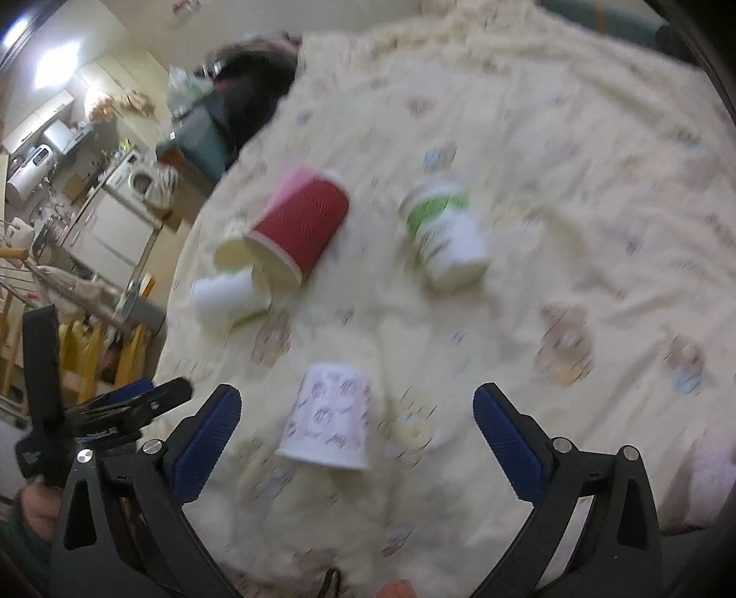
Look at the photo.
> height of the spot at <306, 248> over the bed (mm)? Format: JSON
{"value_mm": 39}
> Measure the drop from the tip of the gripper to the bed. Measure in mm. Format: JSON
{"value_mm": 104}
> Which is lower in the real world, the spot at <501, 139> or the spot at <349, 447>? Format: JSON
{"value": "spot at <501, 139>"}
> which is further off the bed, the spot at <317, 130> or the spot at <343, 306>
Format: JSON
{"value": "spot at <317, 130>"}
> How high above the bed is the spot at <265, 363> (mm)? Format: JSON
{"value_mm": 0}
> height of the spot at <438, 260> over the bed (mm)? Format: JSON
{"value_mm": 38}
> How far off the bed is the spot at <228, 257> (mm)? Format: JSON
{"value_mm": 55}
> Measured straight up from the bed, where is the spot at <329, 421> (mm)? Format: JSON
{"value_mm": 56}
